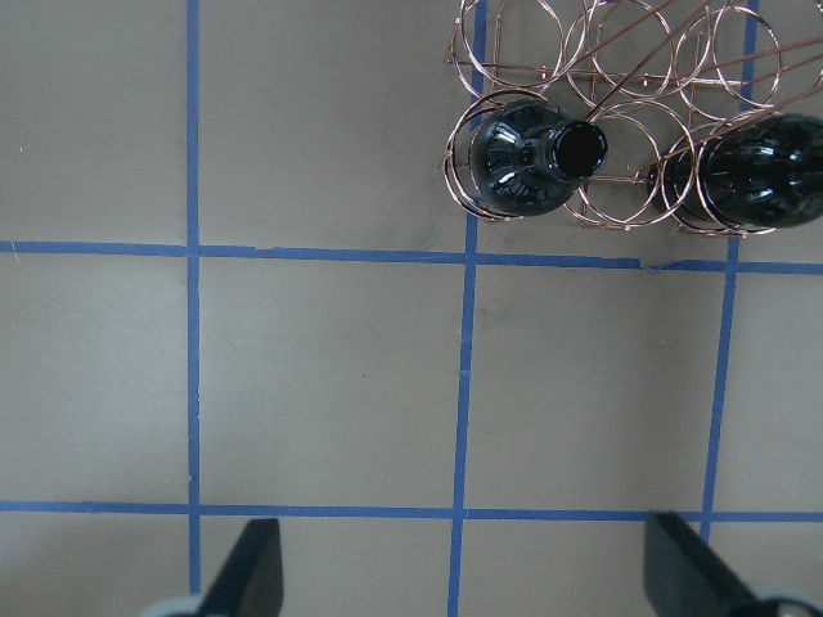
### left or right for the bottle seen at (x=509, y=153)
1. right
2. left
1.

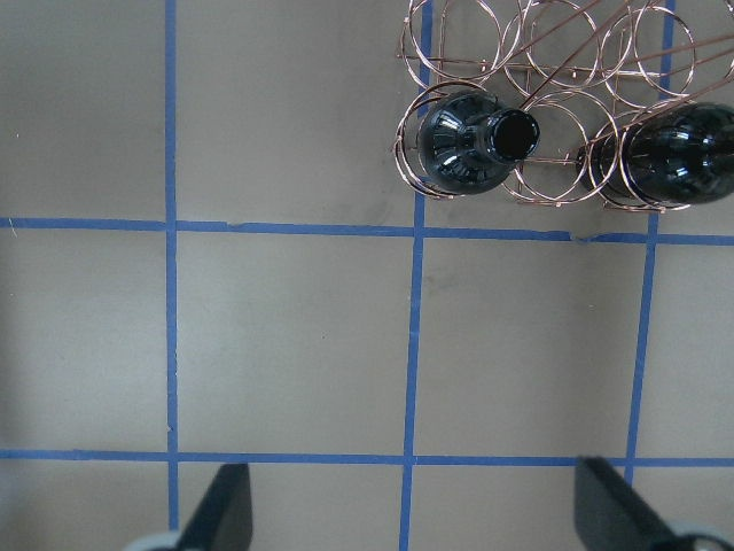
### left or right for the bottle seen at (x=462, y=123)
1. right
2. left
1.

